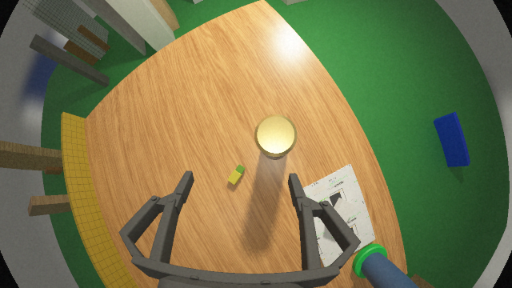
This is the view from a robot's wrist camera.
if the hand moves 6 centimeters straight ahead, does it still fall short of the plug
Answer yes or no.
Yes
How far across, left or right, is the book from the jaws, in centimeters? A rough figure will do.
right by 23
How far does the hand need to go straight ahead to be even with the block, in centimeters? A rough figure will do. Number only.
7
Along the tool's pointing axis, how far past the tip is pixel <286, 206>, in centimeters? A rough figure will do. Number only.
10
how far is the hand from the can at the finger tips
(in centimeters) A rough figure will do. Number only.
8
